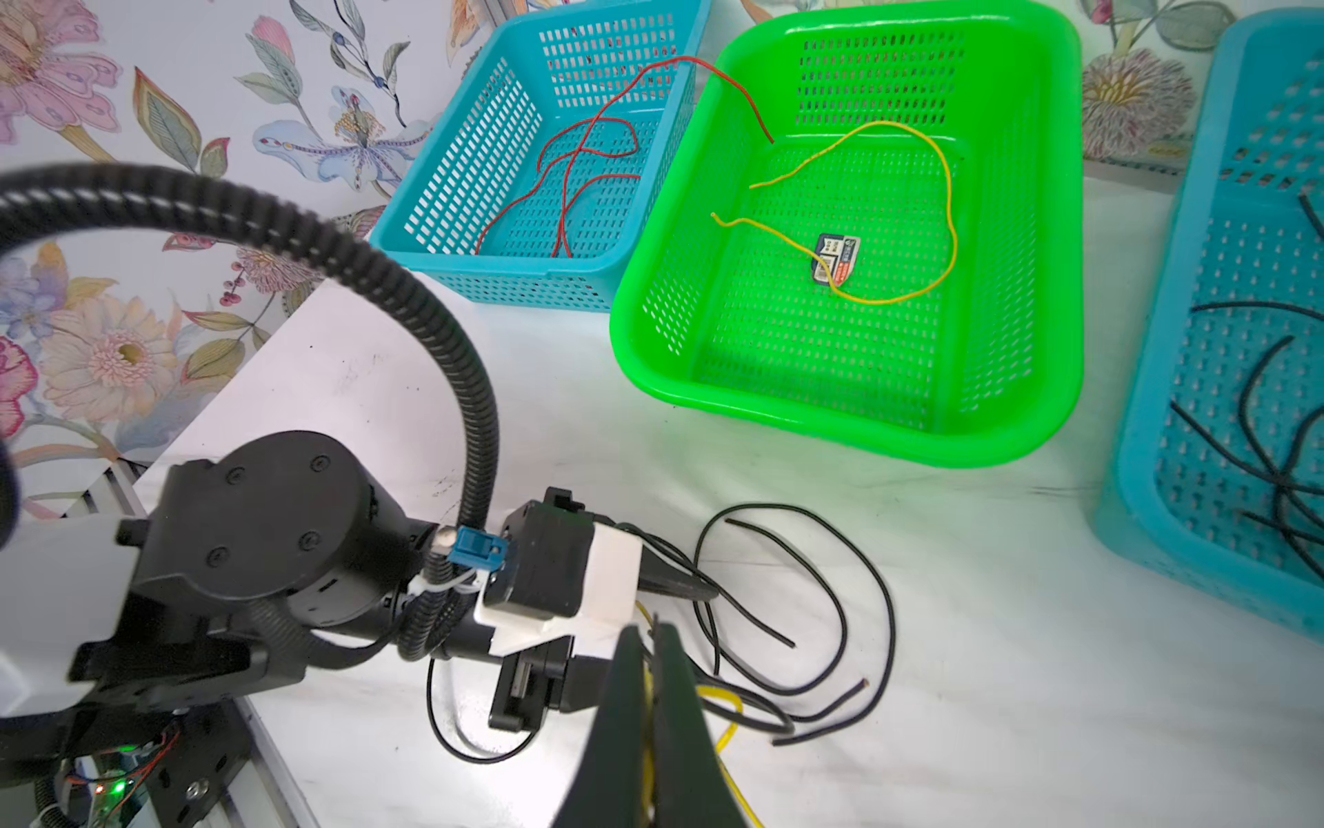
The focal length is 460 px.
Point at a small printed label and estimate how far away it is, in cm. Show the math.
Position in the image: (834, 258)
Edge pixels: (833, 285), (839, 235)
Size in the image = sqrt((839 - 833)^2 + (285 - 235)^2) = 50 px
Physical size ≈ 4.6 cm
Distance = focal length * physical size / size in the image = 460 * 4.6 / 50 = 42.3 cm
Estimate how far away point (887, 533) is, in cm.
30.9
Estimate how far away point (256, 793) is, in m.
0.343
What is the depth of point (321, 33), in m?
0.546
